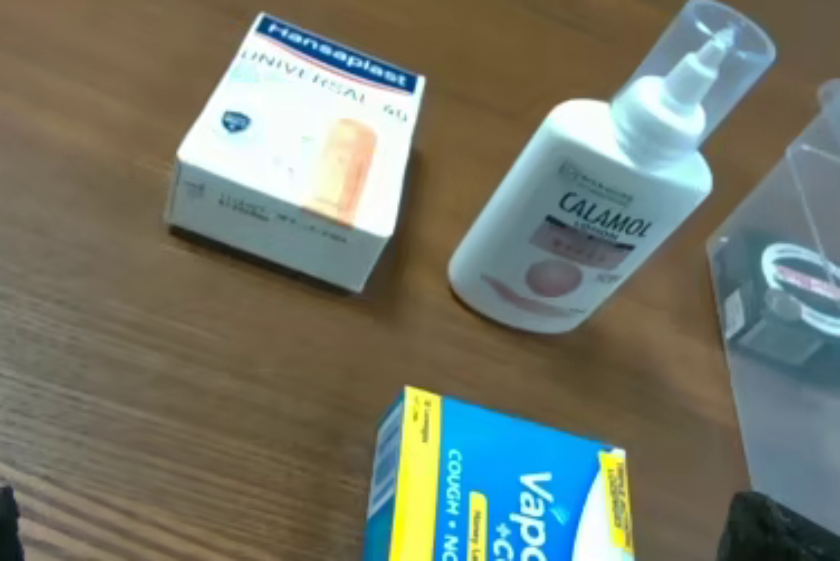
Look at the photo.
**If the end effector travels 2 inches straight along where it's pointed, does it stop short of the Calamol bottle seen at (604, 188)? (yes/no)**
yes

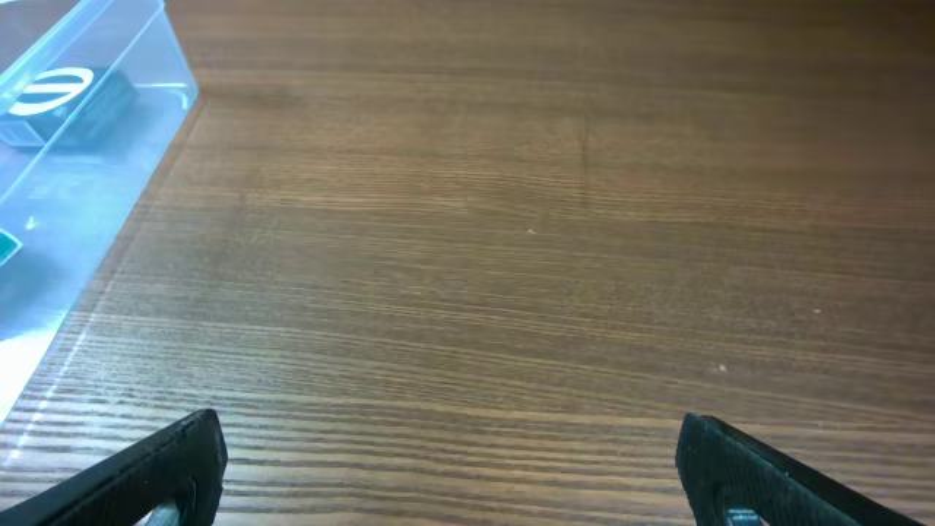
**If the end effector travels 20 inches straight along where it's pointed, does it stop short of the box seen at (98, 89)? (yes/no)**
no

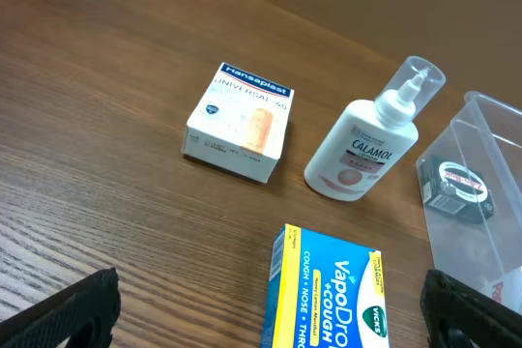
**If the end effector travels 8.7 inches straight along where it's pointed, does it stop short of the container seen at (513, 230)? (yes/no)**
no

